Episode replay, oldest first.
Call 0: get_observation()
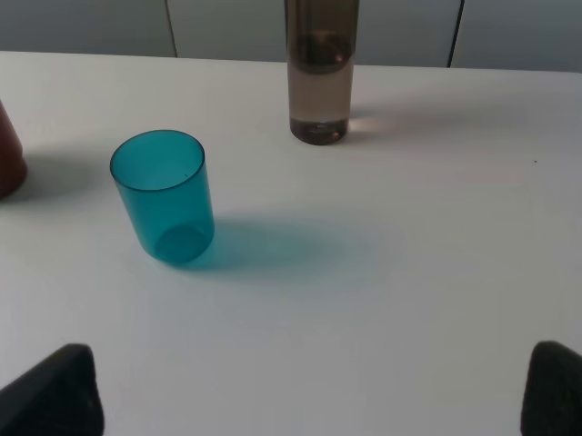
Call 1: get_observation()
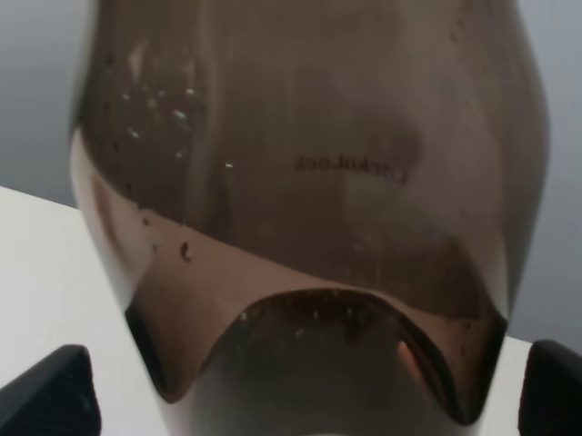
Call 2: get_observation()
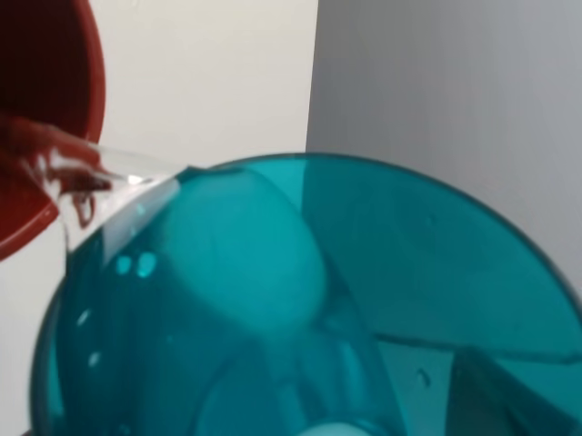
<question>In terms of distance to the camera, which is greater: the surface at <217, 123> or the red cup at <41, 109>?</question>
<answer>surface at <217, 123></answer>
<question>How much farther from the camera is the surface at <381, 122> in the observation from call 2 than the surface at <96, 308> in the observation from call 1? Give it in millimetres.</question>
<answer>163</answer>
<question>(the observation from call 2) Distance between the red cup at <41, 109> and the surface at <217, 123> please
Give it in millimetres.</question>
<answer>138</answer>
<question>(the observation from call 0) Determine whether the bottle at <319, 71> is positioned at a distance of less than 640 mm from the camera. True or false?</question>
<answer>true</answer>
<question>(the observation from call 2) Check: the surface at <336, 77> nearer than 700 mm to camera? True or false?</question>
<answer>true</answer>
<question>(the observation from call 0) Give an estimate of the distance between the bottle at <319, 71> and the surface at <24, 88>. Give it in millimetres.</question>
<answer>351</answer>
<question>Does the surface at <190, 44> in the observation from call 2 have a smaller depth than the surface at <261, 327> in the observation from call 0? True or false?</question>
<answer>true</answer>
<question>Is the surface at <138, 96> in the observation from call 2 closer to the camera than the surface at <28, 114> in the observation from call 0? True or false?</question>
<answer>true</answer>
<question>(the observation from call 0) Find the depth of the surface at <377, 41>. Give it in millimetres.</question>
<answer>811</answer>
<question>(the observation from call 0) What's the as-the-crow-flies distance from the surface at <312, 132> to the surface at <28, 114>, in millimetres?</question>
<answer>305</answer>
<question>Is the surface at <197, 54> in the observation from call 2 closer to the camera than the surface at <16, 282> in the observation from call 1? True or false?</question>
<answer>true</answer>
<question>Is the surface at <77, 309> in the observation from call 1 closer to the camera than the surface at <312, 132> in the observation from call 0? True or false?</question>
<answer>true</answer>
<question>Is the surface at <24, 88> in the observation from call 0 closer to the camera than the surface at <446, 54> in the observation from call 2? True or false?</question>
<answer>false</answer>
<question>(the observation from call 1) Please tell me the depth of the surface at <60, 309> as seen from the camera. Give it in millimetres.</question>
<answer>288</answer>
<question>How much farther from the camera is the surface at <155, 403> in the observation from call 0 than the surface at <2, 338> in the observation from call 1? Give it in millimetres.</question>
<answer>108</answer>
